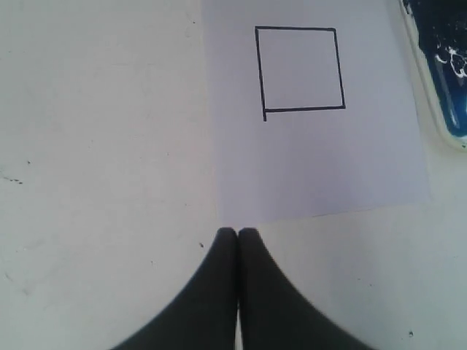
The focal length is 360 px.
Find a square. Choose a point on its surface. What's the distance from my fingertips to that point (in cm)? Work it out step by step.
Where the fingertips would meet: pixel (237, 254), depth: about 12.0 cm
Square: pixel (300, 70), depth: about 33.2 cm
Forward = object depth - fingertip depth = 33.2 - 12.0 = 21.2 cm
Right of the fingertips: about 6.1 cm
Down from the fingertips: about -11.4 cm
Distance = sqrt(forward^2 + right^2 + down^2) = sqrt(21.2^2 + 6.1^2 + (-11.4)^2) = 24.8 cm
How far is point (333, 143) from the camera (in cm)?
32.6
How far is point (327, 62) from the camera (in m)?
0.34
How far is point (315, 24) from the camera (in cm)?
34.5
